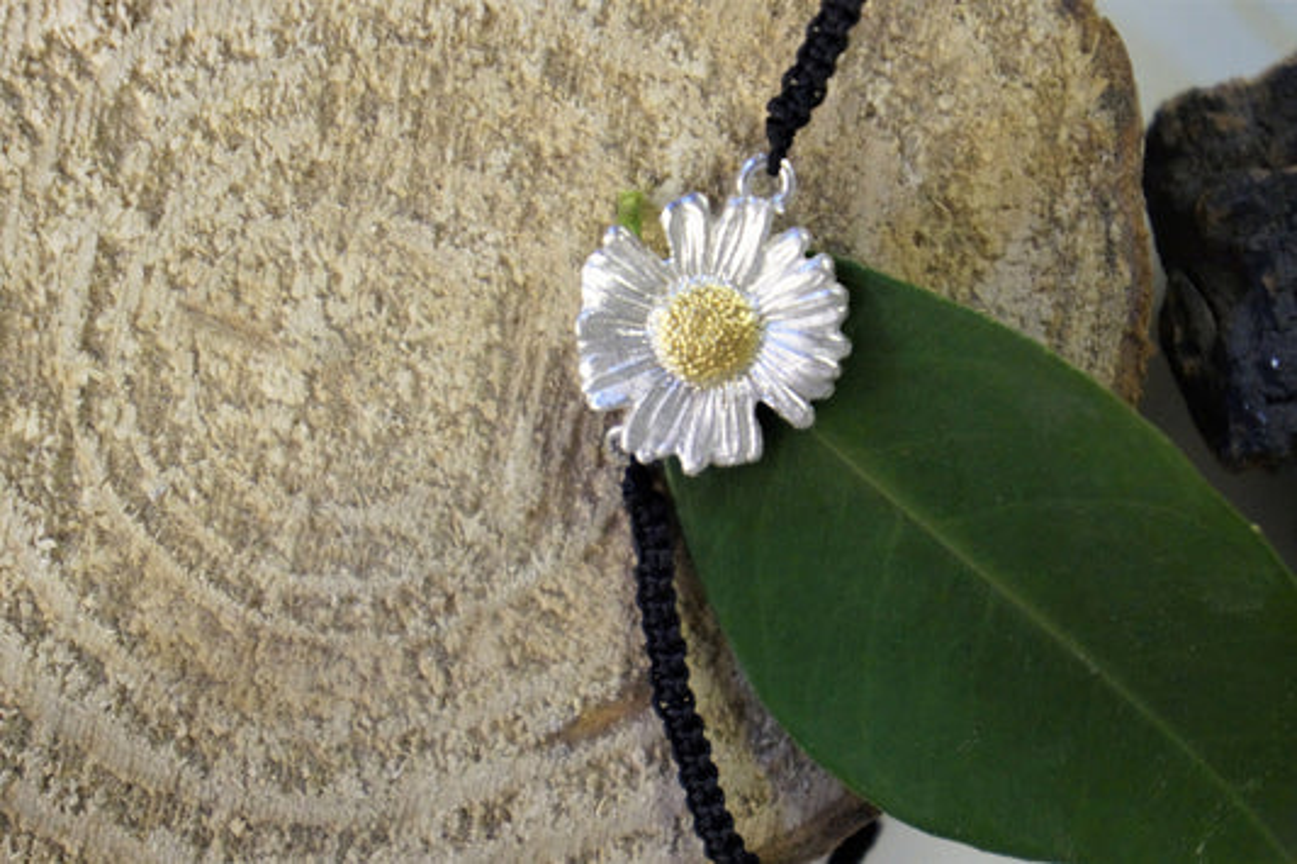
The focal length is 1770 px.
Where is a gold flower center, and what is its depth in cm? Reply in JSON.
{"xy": [706, 334], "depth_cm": 11.7}
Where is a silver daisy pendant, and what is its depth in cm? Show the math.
Position in the image: (709, 329)
Edges: (616, 444), (794, 178)
Span in pixels = √((794 − 616)² + (444 − 178)²) = 320 px
Real span ≈ 2.1 cm
Distance from the camera = focal length × real span ÷ span in pixels = 1770 × 2.1 ÷ 320 = 11.6 cm
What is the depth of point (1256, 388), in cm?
14.1
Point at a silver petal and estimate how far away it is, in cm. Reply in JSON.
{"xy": [738, 239], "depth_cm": 11.7}
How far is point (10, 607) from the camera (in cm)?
11.9
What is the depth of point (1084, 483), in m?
0.12
